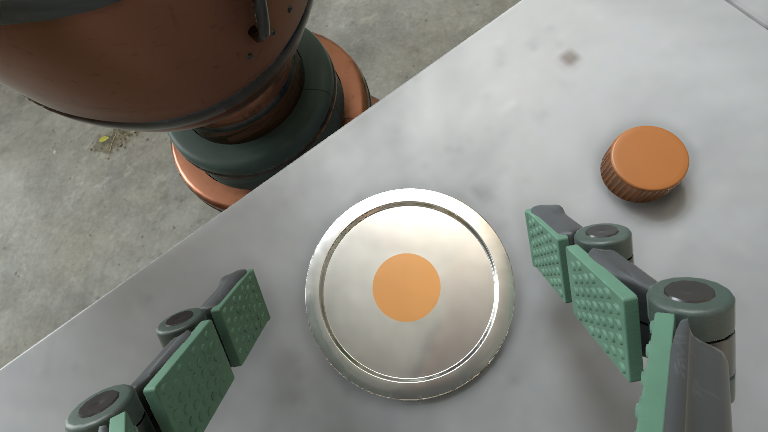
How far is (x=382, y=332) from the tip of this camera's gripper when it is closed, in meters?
0.044

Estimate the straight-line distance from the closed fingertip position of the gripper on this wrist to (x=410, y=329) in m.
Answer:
0.042

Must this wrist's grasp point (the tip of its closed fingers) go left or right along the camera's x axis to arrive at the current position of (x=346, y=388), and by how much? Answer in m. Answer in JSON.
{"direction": "left", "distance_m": 0.020}

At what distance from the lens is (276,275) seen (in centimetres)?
22.0

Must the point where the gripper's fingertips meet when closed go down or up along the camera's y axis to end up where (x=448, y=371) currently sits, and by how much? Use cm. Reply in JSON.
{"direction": "down", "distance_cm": 4.4}

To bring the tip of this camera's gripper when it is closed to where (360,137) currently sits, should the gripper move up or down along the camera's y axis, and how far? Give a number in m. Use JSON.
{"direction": "up", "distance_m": 0.067}

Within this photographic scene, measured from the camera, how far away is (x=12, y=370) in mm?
229

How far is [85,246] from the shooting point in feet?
4.305

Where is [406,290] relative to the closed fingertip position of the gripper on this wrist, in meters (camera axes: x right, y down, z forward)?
(0.008, 0.011, 0.036)

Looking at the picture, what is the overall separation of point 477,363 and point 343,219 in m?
0.092

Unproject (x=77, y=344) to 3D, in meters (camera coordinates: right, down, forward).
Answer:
(-0.160, 0.067, 0.227)

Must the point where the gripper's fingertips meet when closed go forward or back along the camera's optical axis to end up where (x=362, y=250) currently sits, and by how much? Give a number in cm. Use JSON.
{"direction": "forward", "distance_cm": 4.6}

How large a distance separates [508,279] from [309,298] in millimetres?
94

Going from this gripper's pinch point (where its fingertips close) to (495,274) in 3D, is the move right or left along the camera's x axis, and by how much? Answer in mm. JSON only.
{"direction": "right", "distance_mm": 48}

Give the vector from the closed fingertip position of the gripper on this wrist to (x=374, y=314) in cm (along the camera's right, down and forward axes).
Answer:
(-0.7, 2.2, 3.5)

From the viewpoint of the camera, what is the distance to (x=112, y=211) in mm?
1334

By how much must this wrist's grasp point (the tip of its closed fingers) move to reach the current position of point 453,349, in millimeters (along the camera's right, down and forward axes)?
(28, 36, 25)

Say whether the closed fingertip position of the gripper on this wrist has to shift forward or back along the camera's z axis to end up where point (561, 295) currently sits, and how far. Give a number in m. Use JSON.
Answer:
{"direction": "back", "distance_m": 0.023}

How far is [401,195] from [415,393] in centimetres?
9.2

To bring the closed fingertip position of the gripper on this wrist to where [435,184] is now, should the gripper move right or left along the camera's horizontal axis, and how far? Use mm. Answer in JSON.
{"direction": "right", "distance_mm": 23}
